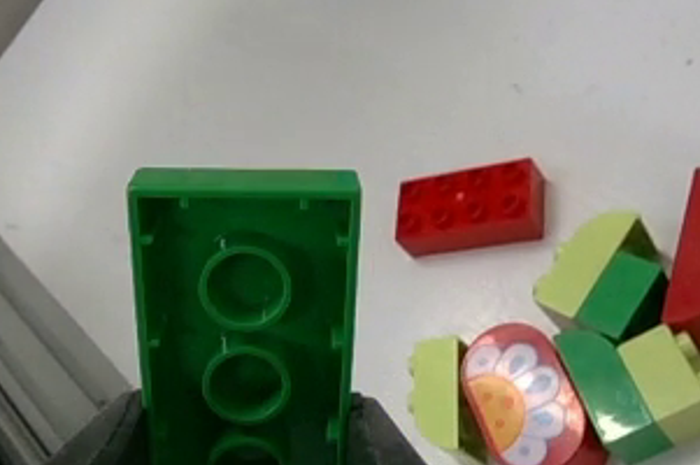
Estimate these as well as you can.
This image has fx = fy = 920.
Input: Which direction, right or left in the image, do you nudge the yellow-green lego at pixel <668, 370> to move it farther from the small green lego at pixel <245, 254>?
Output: Right
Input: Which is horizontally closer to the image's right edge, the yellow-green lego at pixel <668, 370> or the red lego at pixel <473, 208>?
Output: The yellow-green lego
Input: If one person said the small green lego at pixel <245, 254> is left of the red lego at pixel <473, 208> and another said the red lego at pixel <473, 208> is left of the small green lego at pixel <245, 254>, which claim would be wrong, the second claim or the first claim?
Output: The second claim
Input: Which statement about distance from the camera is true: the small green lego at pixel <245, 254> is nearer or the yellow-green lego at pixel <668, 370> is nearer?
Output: The small green lego is nearer
